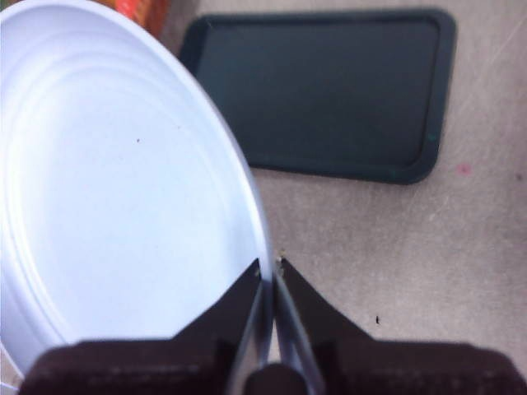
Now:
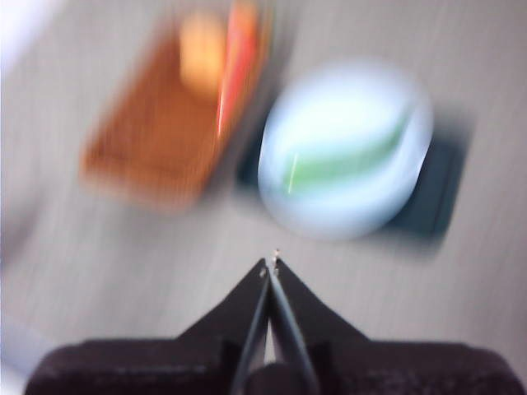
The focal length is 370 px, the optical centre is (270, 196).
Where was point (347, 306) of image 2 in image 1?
[317, 282]
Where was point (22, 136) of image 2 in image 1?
out of view
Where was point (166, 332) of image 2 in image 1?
hidden
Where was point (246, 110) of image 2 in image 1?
[161, 39]
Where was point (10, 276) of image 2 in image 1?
out of view
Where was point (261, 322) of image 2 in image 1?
on the gripper
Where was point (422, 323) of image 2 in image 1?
[413, 291]
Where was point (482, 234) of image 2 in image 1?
[484, 158]
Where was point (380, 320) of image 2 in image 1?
[360, 294]
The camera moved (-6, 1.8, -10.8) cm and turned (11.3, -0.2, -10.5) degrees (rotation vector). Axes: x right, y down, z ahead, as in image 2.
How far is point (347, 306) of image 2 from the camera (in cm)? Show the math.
Match in image 1: (317, 282)
Lens distortion: small
With the camera's turn undone = (317, 282) rotated by (-11.3, 0.2, 10.5) degrees = (297, 371)
Disparity in y = 371 - 306 = 65 px
Pixels from centre = 371 - 196 = 175 px
Depth = (focal length * move down - pixels from centre * move ahead) / disparity = (370 * 1.8 - 175 * (-10.8)) / 65 = (666 - (-1890)) / 65 = 2556 / 65 = 39.3 cm
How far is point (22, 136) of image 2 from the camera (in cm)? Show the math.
Match in image 1: out of view, so can't triangulate
Depth by eye: about 66.0 cm
